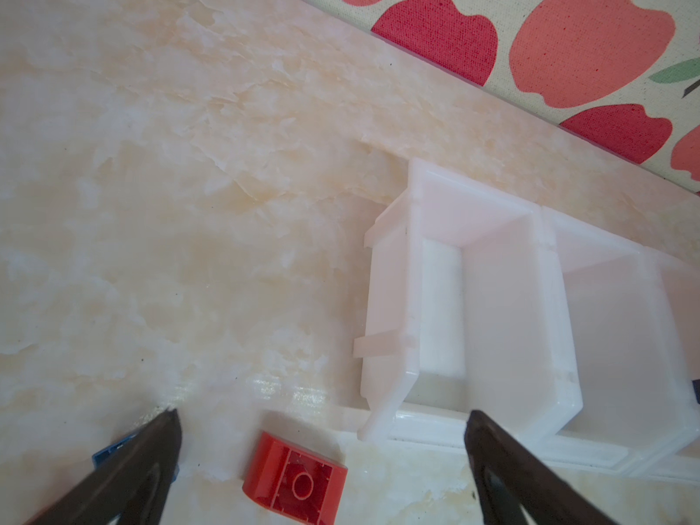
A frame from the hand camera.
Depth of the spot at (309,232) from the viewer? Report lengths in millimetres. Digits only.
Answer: 256
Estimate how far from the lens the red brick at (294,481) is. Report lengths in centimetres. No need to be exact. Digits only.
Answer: 18
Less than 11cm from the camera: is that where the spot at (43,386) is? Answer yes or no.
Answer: no
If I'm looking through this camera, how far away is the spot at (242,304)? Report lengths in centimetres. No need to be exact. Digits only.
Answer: 22
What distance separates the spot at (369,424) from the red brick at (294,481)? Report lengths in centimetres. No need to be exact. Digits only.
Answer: 6
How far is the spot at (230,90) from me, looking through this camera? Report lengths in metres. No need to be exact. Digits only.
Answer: 0.27
